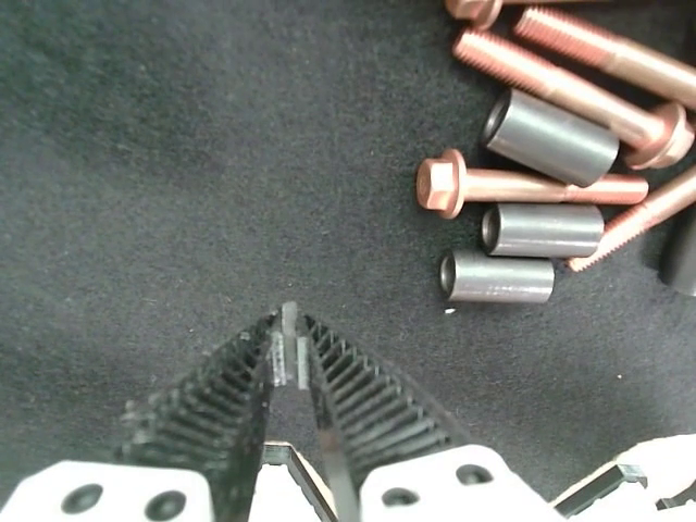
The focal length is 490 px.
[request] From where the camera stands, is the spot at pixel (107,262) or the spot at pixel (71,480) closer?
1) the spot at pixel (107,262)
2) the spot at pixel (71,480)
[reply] 2
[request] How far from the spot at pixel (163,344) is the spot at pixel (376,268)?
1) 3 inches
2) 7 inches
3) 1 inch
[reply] 1
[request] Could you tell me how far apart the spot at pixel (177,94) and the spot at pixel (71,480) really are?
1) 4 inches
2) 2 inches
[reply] 1
